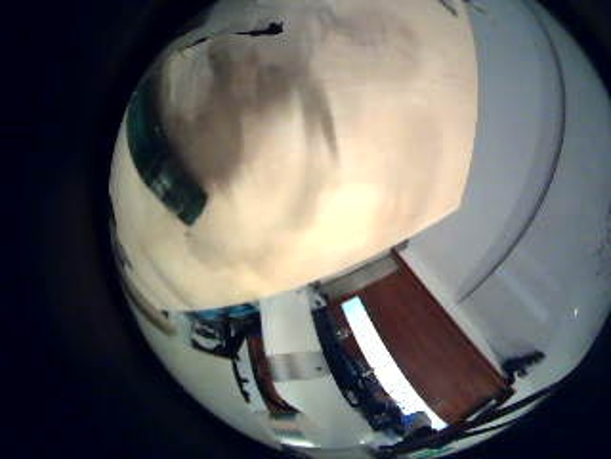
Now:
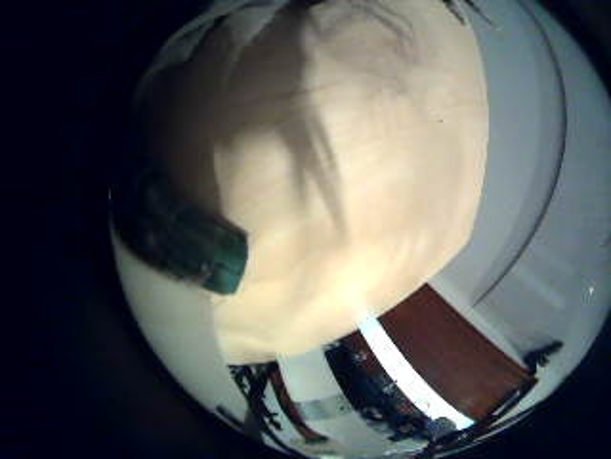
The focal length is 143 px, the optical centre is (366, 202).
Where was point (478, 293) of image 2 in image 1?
[462, 292]
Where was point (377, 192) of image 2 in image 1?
[383, 107]
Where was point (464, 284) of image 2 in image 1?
[451, 278]
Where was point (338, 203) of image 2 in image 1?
[360, 105]
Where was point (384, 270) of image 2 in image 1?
[381, 183]
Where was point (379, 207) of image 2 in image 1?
[383, 119]
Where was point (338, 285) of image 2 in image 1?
[344, 180]
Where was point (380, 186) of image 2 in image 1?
[386, 105]
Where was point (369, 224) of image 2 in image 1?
[375, 129]
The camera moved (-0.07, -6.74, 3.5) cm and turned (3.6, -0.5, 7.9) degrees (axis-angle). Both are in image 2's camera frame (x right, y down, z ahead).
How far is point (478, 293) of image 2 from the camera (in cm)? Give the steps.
Same point in image 1: (462, 292)
Lens distortion: too large to triangulate
Depth ≈ 77.9 cm
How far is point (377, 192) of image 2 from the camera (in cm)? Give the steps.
Same point in image 1: (383, 107)
Lens distortion: too large to triangulate
Depth ≈ 7.4 cm
